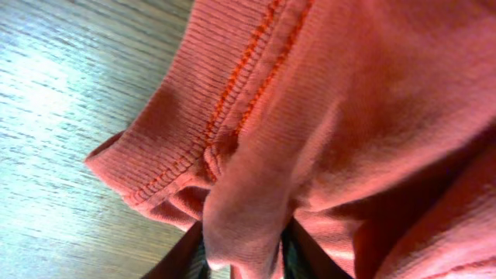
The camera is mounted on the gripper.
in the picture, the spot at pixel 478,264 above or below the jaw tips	below
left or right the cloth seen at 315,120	right
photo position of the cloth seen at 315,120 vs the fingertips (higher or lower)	higher
